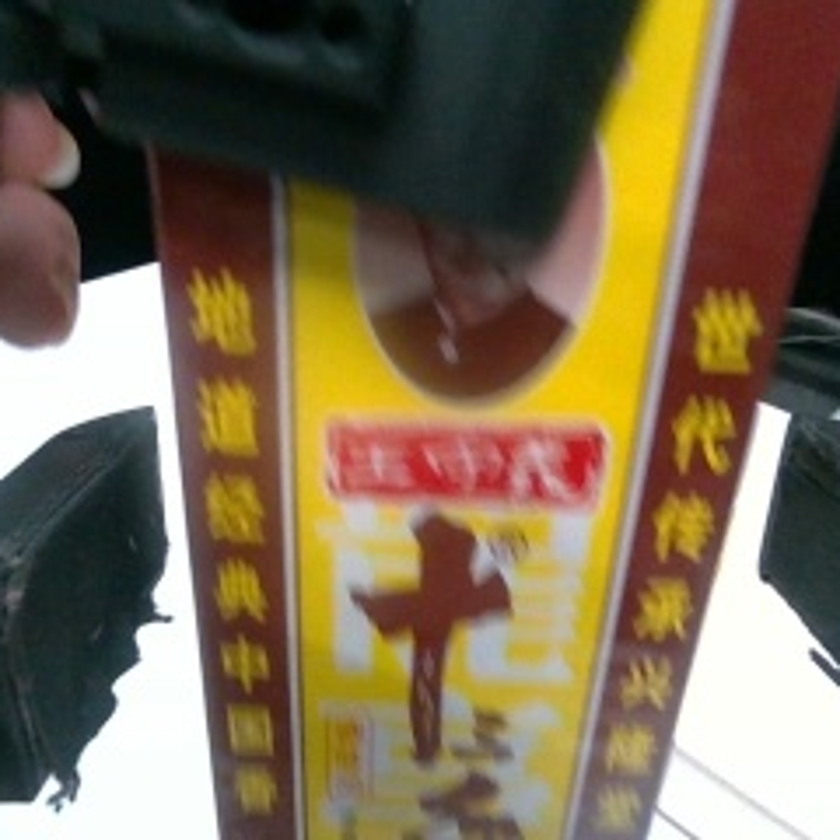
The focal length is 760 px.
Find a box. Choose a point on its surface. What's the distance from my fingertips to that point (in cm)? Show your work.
Where the fingertips would meet: at (447, 463), depth ≈ 11.2 cm
Box: at (467, 393), depth ≈ 6.4 cm
Ahead = object depth − fingertip depth = 6.4 − 11.2 = -4.8 cm
Right of the fingertips ≈ -0.2 cm
Down from the fingertips ≈ -0.9 cm
Total distance = √(ahead² + right² + down²) = √((-4.8)² + (-0.2)² + (-0.9)²) = 4.9 cm
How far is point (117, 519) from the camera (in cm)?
9.1
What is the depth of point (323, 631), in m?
0.074
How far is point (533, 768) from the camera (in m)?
0.082
